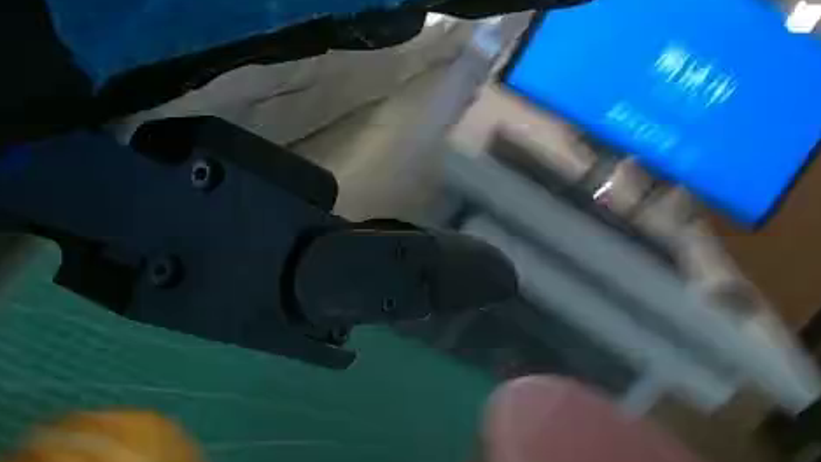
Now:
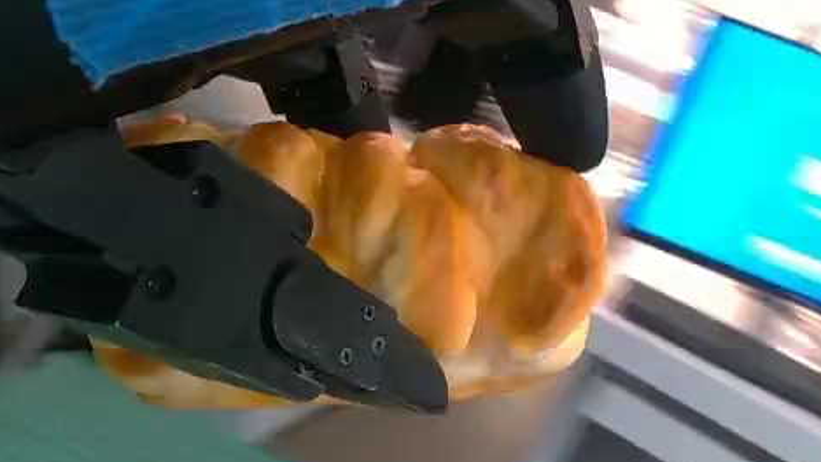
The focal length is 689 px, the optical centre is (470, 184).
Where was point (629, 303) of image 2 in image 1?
[490, 142]
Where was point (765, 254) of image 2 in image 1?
[608, 112]
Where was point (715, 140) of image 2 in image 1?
[586, 8]
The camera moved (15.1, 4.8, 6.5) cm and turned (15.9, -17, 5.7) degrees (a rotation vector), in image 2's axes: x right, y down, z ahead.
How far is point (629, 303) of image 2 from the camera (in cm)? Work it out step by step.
Same point in image 1: (490, 142)
Lens distortion: small
Without the rotation = (490, 142) rotated by (-15.9, 17, -5.7) degrees = (712, 327)
Parallax in x = 712 - 629 = 83 px
Pixels from centre = 712 - 470 = 242 px
Depth = (focal length · move right - pixels from centre · move ahead) / parallax = (689 · 15.1 - 242 · 6.5) / 83 = (10403.9 - 1573) / 83 = 8830.9 / 83 = 106.4 cm
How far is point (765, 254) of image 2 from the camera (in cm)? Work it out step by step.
Same point in image 1: (608, 112)
Lens distortion: small
Without the rotation = (608, 112) rotated by (-15.9, 17, -5.7) degrees = (845, 282)
Parallax in x = 845 - 765 = 80 px
Pixels from centre = 845 - 470 = 375 px
Depth = (focal length · move right - pixels from centre · move ahead) / parallax = (689 · 15.1 - 375 · 6.5) / 80 = (10403.9 - 2437.5) / 80 = 7966.4 / 80 = 99.6 cm
